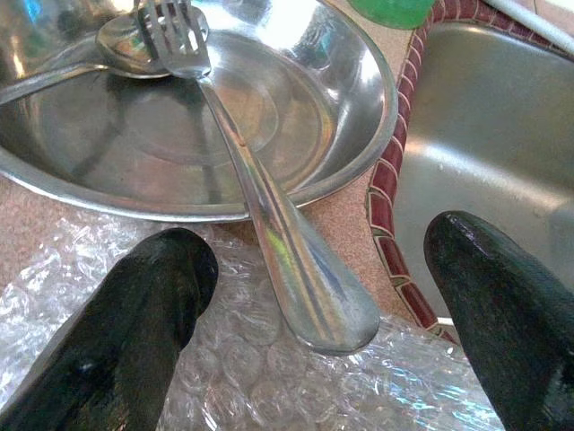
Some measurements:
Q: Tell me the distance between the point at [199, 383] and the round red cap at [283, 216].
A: I can't spot any round red cap.
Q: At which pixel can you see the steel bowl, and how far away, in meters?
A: [355, 108], 0.159 m
